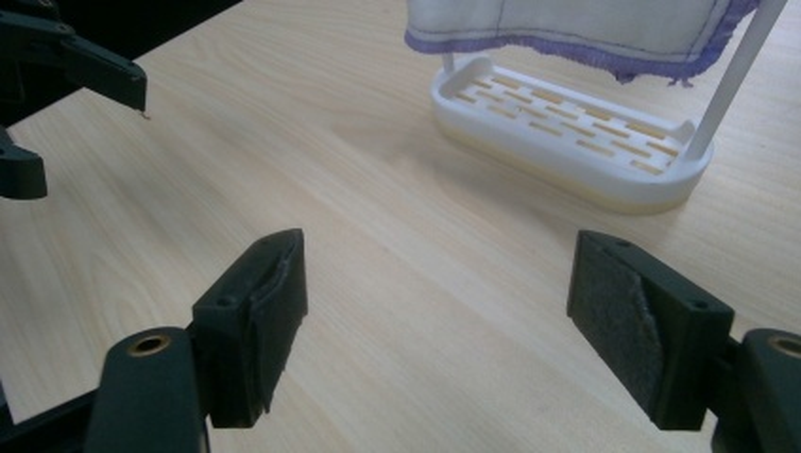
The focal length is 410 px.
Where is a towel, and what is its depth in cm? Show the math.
Location: (626, 36)
Endpoints: (407, 41), (726, 41)
Size in pixels = 726 - 407 = 319 px
True size ~ 13.3 cm
Depth = focal length * true size / size in pixels = 410 * 13.3 / 319 = 17.1 cm
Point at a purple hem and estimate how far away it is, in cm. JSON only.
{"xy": [626, 67], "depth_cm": 17.4}
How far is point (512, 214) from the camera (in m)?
0.23
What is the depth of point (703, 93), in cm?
26.1
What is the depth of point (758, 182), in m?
0.21
